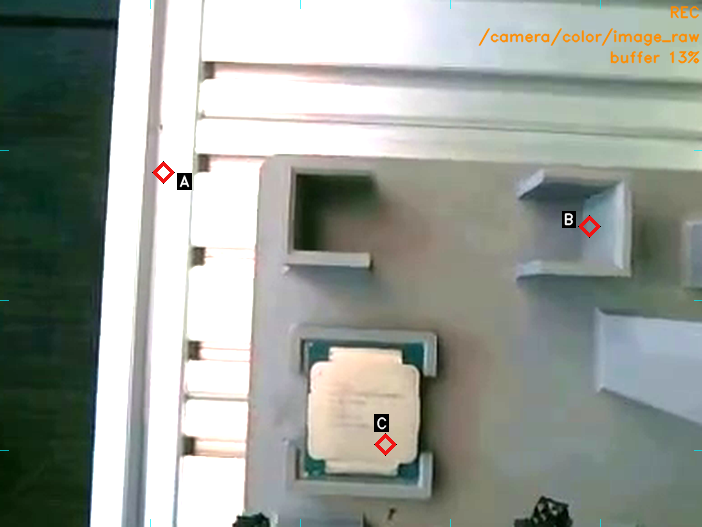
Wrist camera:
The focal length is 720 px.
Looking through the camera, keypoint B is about 28.7 centimetres away.
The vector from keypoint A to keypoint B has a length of 17.9 centimetres.
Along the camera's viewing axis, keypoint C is 27.8 centimetres out.
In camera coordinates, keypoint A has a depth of 30.8 centimetres.
